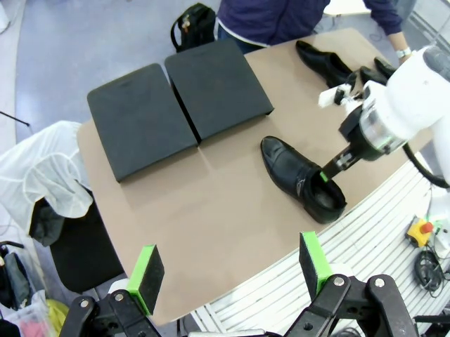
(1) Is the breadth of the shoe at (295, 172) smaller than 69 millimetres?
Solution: No
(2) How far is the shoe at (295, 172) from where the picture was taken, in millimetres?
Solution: About 587 millimetres
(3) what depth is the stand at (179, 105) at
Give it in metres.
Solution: About 0.637 metres
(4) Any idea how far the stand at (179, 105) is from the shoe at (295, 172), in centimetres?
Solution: About 33.6 centimetres
